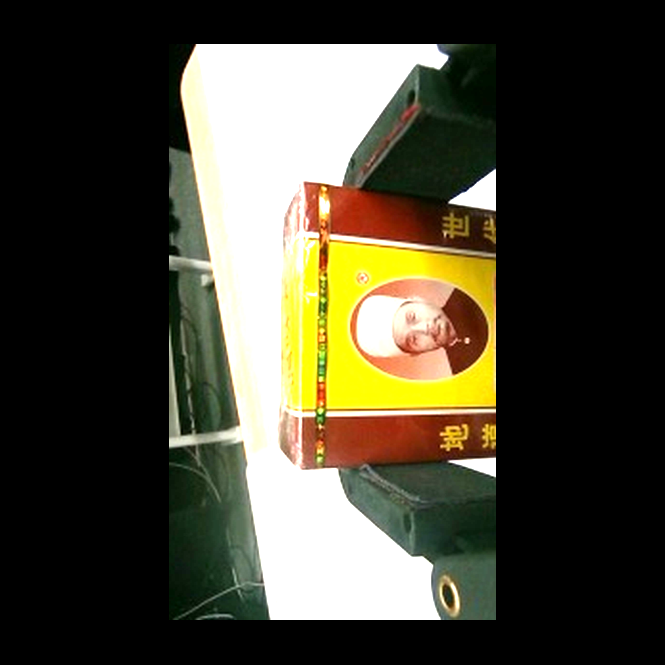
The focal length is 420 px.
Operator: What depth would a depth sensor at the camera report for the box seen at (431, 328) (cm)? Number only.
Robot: 8.8
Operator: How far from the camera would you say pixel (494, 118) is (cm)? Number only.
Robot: 7.0
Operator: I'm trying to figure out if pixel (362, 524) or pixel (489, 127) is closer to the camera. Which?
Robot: pixel (489, 127)
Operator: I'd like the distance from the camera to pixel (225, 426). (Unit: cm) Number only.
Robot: 168.4
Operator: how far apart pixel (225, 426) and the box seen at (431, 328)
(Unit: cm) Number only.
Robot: 170.6
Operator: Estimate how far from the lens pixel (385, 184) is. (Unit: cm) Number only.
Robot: 8.7
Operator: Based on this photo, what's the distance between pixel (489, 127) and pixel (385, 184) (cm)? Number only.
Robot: 2.3
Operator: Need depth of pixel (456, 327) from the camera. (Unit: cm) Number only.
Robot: 8.9
